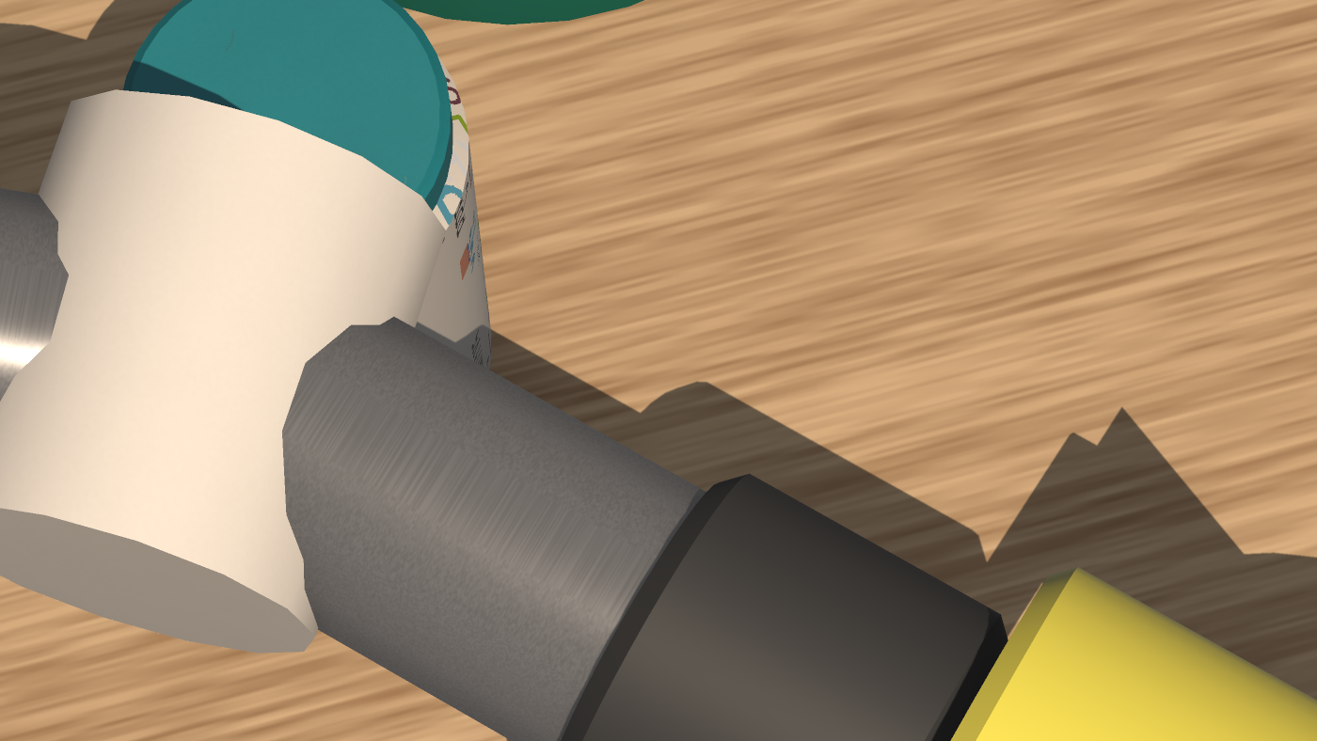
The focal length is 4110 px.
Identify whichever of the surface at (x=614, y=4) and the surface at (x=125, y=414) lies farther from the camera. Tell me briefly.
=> Farther: the surface at (x=614, y=4)
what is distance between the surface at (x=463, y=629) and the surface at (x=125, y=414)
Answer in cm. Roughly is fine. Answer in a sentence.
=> I'd say 5 cm.
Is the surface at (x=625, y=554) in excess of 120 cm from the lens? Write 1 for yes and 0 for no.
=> 0
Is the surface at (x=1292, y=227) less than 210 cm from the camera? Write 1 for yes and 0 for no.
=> 1
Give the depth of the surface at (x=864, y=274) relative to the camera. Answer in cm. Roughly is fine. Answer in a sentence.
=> The depth is 94 cm.
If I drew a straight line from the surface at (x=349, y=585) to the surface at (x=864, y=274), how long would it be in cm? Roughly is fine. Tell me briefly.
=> 41 cm or so.
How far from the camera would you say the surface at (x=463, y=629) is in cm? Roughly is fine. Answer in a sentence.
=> It's roughly 53 cm from the lens.
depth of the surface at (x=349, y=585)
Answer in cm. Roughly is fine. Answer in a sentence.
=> That's 53 cm.
